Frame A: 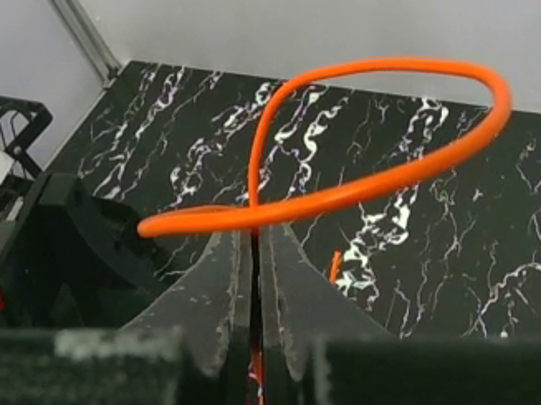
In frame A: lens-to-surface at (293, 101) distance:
88 cm
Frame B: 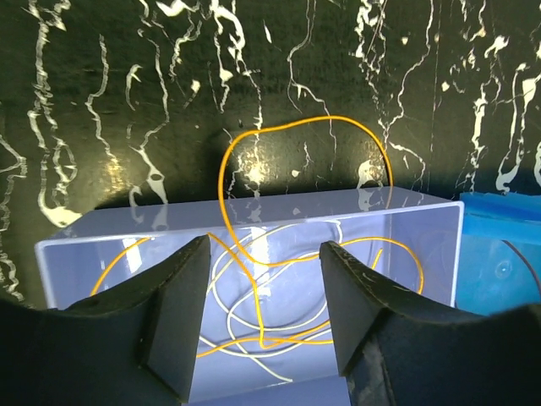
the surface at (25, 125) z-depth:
20 cm
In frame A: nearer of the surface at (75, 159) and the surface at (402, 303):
The surface at (402, 303)
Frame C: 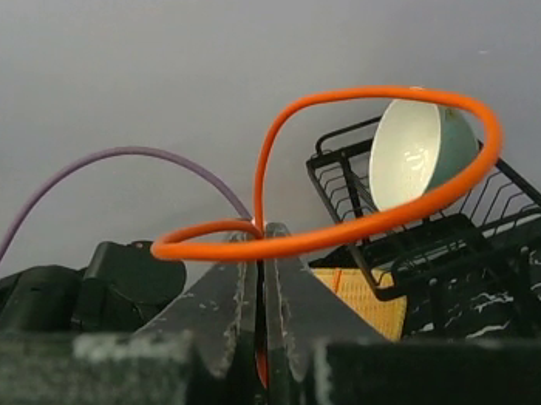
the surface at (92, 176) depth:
78 cm
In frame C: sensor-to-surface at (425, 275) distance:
58 cm
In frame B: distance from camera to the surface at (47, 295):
15 cm
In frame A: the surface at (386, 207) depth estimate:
74 cm
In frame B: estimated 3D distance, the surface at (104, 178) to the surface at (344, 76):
18 cm
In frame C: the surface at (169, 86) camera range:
73 cm
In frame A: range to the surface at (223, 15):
86 cm
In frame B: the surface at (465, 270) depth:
29 cm
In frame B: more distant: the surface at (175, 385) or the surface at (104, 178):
The surface at (104, 178)
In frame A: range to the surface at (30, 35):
94 cm
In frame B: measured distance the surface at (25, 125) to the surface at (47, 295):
11 cm
